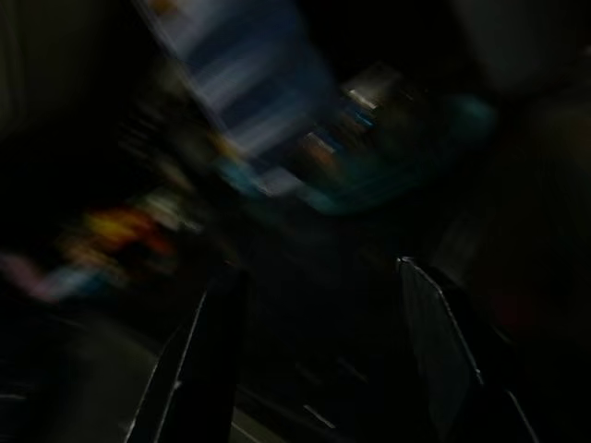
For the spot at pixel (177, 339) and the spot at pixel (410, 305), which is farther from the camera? The spot at pixel (410, 305)
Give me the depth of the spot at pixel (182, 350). Approx. 72 millimeters
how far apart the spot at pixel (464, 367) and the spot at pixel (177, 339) Approx. 56 millimeters
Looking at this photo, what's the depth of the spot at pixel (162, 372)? Approx. 68 millimeters
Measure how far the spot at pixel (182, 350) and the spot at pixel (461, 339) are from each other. Approx. 54 millimeters
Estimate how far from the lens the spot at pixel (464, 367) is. Approx. 70 millimeters
